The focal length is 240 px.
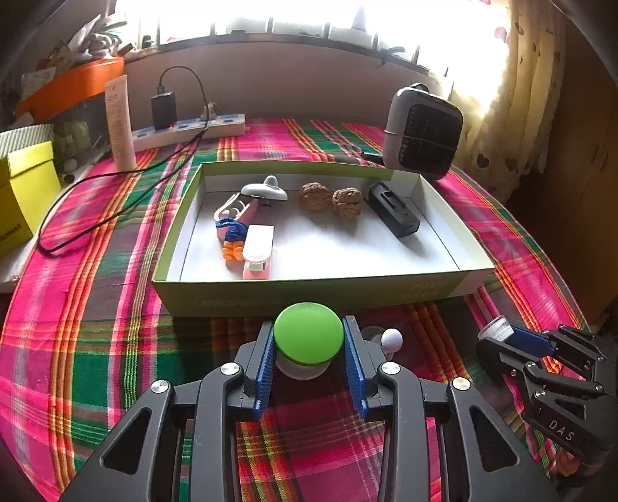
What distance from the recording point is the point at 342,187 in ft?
0.799

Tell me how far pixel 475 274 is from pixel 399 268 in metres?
0.064

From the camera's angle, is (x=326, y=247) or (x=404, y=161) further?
(x=404, y=161)

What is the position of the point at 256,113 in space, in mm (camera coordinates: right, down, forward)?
(-129, -365, 490)

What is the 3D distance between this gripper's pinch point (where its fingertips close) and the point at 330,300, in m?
0.019

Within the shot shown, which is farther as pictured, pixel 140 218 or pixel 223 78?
pixel 223 78

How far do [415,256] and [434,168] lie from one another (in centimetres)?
19.1

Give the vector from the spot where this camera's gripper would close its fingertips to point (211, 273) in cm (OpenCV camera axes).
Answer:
(-6.8, -2.7, 2.7)

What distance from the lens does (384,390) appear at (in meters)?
0.070

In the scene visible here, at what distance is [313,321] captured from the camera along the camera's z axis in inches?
4.24

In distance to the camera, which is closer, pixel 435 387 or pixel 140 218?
pixel 435 387

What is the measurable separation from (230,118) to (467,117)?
2.289 ft

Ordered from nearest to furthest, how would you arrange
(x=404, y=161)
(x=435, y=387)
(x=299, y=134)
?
(x=435, y=387) → (x=404, y=161) → (x=299, y=134)

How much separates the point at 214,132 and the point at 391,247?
34.0cm

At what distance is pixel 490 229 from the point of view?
0.259m

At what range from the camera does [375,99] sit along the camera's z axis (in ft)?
1.709

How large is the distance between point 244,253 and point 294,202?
0.336ft

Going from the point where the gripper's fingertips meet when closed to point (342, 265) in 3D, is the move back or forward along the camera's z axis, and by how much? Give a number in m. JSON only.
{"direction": "forward", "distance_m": 0.049}

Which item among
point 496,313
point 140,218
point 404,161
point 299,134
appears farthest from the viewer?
point 299,134

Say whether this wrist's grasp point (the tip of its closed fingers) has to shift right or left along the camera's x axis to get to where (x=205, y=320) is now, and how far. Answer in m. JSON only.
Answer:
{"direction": "left", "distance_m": 0.063}

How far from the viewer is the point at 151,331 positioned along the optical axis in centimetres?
12.2

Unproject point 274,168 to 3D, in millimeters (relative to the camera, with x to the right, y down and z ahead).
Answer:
(-34, -92, 217)

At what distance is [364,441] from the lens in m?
0.097

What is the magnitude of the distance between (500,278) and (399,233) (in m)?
0.132

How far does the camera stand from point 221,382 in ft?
0.226

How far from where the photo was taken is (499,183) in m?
0.627

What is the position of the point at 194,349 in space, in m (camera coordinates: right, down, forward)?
(-0.067, 0.051, 0.121)
